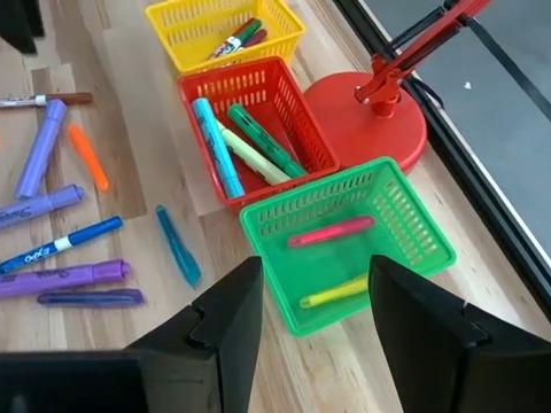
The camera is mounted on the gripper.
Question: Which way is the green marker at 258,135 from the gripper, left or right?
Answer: Left.

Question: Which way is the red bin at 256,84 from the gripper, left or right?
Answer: Left.

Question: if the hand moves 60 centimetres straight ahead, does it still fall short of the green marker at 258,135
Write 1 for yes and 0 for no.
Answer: 0

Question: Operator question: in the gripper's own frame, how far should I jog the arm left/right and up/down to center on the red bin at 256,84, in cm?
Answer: Left: 4.3 centimetres / up: 3.8 centimetres.

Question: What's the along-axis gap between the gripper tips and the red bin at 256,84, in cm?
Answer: Around 33.3 centimetres.

